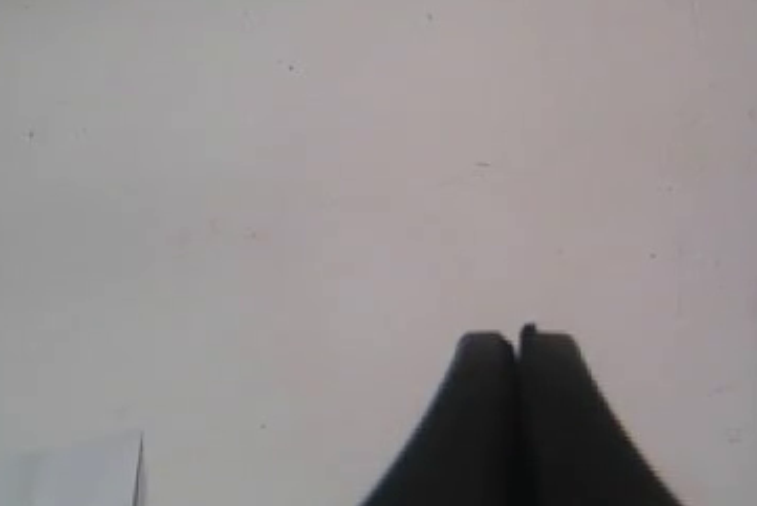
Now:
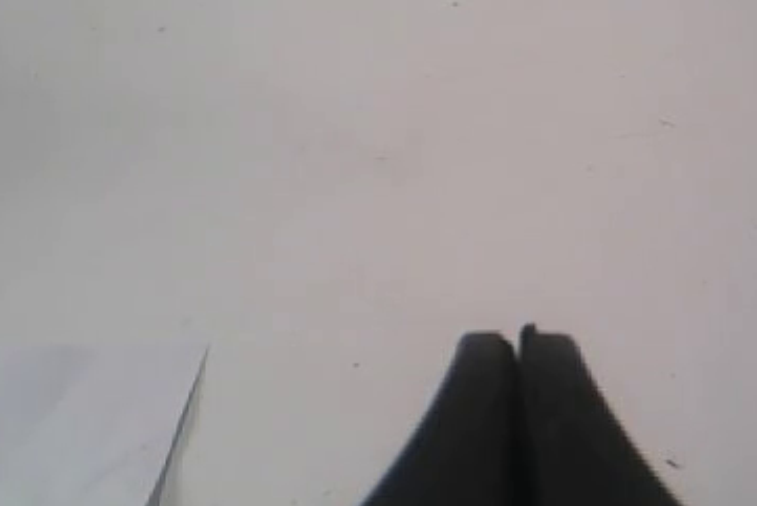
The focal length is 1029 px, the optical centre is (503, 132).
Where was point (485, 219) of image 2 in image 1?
[346, 279]
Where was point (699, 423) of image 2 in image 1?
hidden
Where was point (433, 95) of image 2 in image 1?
[285, 165]
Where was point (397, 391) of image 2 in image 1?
[299, 443]
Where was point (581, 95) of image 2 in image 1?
[409, 146]
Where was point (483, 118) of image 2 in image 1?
[331, 182]
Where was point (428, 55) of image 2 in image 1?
[276, 124]
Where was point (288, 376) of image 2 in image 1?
[212, 446]
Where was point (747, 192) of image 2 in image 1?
[548, 219]
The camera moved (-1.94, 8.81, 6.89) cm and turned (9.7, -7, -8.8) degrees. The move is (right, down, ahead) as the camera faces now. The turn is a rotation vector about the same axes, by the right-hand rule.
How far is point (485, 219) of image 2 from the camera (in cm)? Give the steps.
In image 1: (346, 279)
Lens distortion: small
With the camera's turn undone = (346, 279) rotated by (-9.7, 7, 8.8) degrees = (435, 442)
Parallax in y = 442 − 219 = 223 px
Pixels from centre = 442 − 132 = 310 px
Depth = (focal length × move down − pixels from centre × move ahead) / parallax = (1029 × 8.81 − 310 × 6.89) / 223 = (9065.49 − 2135.9) / 223 = 6929.59 / 223 = 31.1 cm
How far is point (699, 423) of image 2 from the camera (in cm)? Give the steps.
In image 1: hidden, so can't triangulate
Estimated depth ≈ 25.8 cm
